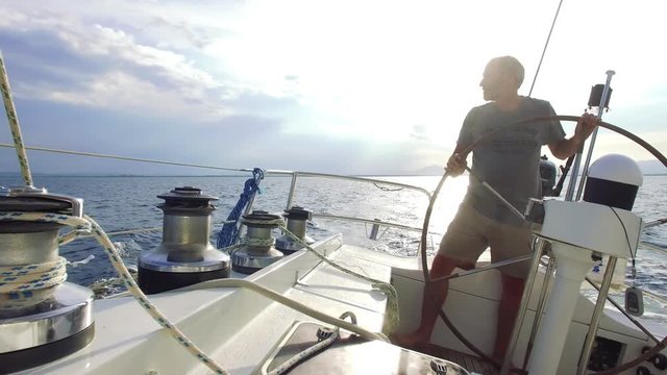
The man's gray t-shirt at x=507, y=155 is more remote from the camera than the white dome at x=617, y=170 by 1.03 m.
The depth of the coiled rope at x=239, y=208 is 3.18 m.
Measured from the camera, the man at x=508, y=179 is 2.84 m away.
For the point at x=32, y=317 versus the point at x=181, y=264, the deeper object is the point at x=181, y=264.
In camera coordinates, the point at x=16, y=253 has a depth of 1.12 m.
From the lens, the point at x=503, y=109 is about 2.89 m away.
